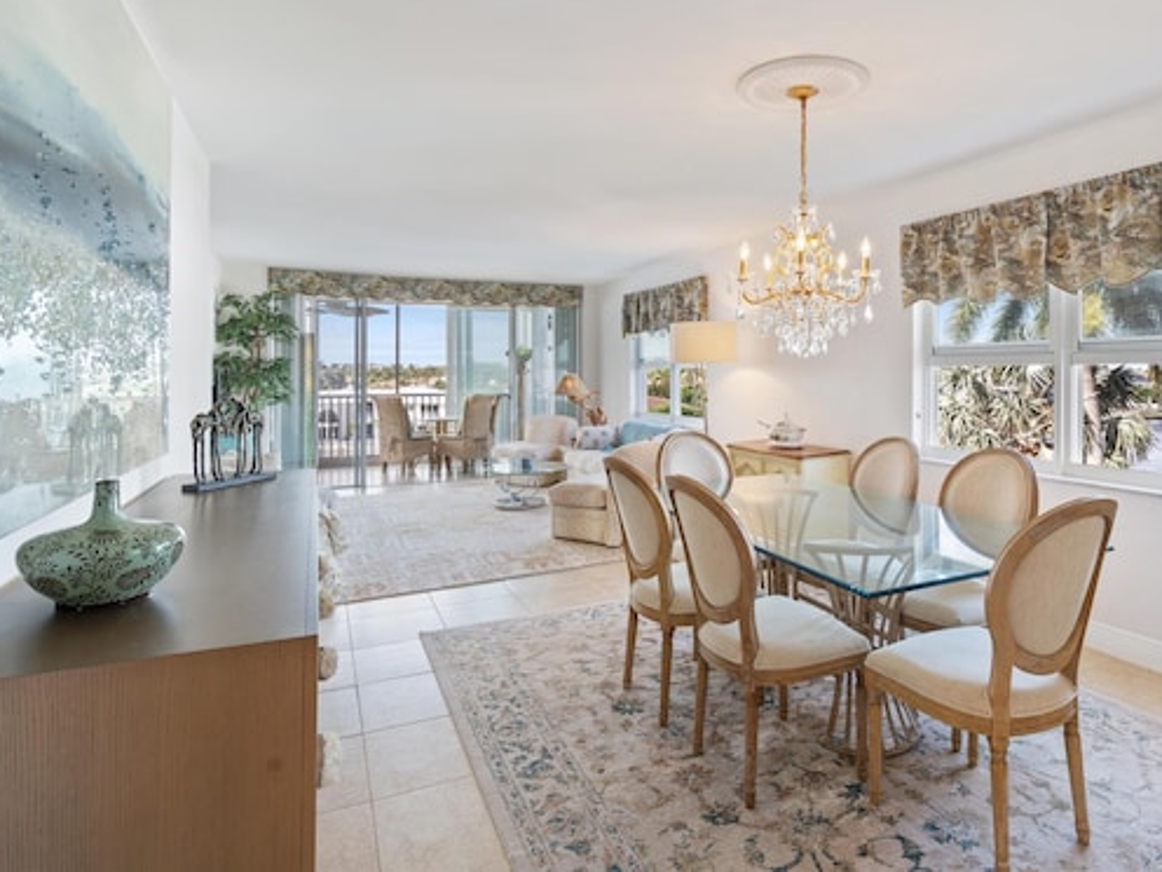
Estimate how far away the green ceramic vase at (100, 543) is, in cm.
129.1
